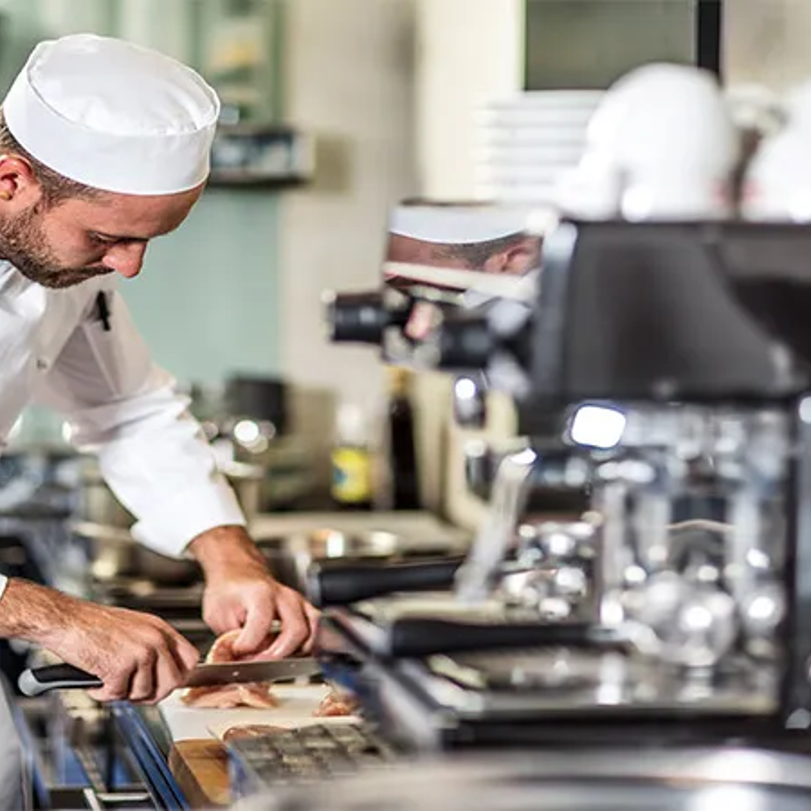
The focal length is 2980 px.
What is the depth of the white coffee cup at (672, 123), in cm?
238.6
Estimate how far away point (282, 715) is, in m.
3.463
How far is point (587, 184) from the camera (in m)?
2.415
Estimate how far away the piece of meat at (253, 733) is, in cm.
334.0
